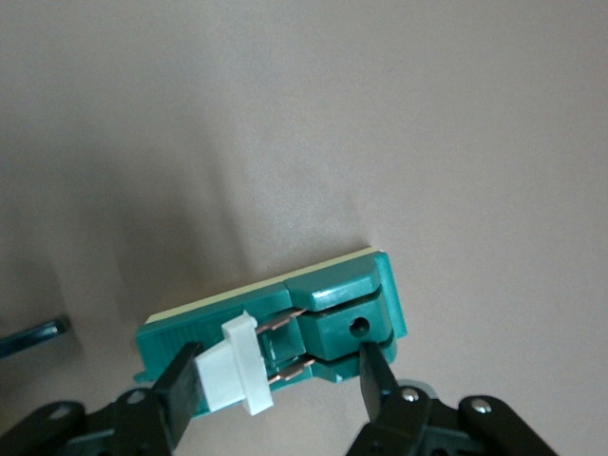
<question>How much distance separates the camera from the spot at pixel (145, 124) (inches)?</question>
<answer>7</answer>
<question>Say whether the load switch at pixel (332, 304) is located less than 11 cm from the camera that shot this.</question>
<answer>no</answer>
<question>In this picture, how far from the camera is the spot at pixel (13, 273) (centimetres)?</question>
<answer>17</answer>
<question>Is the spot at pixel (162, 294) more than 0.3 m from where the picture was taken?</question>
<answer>no</answer>
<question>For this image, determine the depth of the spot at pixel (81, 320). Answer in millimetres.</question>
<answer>174</answer>
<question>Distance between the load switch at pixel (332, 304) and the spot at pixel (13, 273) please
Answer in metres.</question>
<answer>0.15</answer>
